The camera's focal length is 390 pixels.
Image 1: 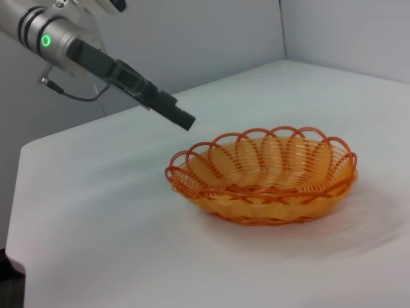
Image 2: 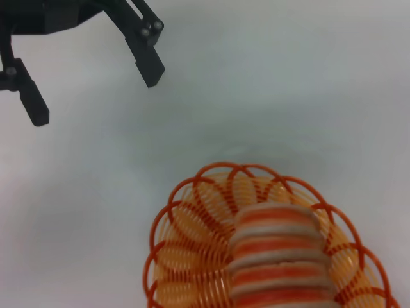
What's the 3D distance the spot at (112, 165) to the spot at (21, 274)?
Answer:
approximately 9.2 cm
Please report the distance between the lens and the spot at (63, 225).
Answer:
approximately 26.6 cm
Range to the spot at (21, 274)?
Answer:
approximately 25.3 cm
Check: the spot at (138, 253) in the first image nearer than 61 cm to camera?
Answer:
yes
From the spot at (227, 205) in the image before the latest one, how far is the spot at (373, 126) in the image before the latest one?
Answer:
approximately 20.0 cm
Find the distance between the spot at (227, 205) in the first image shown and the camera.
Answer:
approximately 26.1 cm
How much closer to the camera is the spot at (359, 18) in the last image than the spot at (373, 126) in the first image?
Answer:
6.0 cm
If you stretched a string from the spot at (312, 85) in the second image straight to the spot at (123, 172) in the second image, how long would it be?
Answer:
approximately 15.5 cm
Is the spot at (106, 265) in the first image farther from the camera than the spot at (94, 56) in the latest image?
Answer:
no
